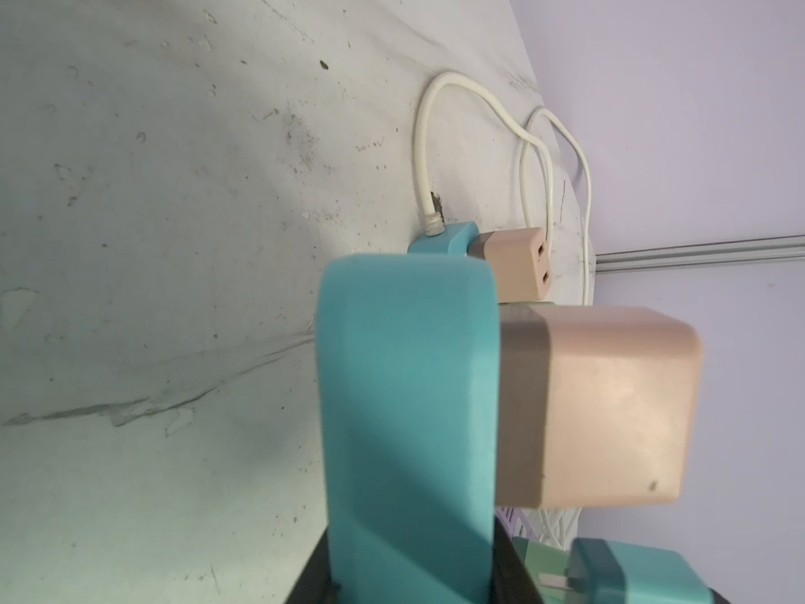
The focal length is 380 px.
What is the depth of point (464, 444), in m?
0.064
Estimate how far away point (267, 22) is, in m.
0.167
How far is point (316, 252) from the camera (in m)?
0.189
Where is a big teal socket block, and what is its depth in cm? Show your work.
Location: (408, 325)
Endpoints: (324, 460), (495, 460)
Span in the image = 495 - 324 = 171 px
Actual span ≈ 2.9 cm
Distance from the camera = focal length · actual span / span in the image = 380 · 2.9 / 171 = 6.4 cm
